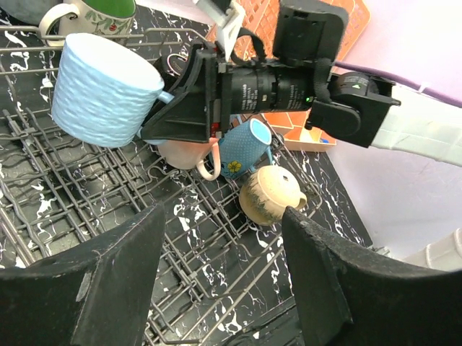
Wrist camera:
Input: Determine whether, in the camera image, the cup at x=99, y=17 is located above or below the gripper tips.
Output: above
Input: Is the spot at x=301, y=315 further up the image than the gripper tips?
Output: no
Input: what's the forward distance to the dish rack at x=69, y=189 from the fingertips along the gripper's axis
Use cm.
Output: 14.7
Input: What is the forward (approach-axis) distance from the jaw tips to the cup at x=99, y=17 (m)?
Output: 0.361
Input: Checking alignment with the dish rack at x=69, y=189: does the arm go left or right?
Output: left
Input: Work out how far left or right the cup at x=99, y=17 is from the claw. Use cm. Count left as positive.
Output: 18.7
